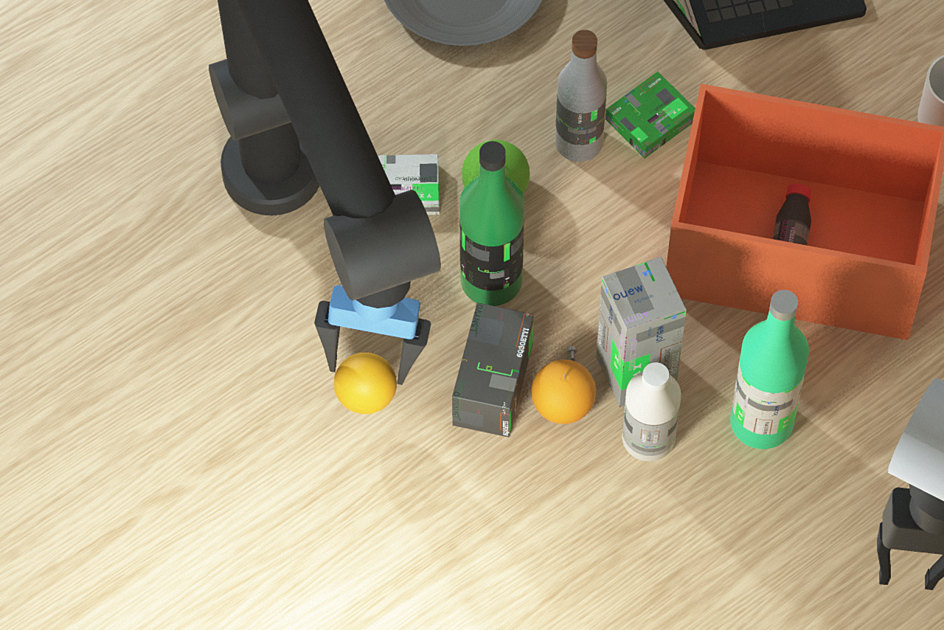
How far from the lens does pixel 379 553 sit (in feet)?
11.706

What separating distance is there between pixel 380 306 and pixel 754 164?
0.620 m

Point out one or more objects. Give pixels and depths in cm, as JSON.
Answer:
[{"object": "box", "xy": [639, 324], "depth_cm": 348.0}]

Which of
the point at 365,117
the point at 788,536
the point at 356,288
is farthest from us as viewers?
the point at 365,117

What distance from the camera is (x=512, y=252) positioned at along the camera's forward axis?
3617mm

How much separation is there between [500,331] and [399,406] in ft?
0.510

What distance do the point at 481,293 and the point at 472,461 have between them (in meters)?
0.211

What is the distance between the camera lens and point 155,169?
149.96 inches

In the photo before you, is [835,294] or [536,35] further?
[536,35]

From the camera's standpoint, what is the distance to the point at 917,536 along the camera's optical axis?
3050 millimetres

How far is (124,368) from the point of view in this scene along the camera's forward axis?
12.075 feet

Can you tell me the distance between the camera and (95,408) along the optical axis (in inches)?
143.94

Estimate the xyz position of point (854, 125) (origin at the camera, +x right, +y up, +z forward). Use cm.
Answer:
(45.7, 22.6, 366.3)

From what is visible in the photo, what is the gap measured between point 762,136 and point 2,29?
979mm

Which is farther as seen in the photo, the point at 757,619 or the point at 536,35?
the point at 536,35

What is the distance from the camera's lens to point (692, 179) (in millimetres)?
3792

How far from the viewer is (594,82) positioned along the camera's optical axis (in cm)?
367.5

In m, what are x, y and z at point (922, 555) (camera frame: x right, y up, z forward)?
(0.524, -0.280, 3.566)
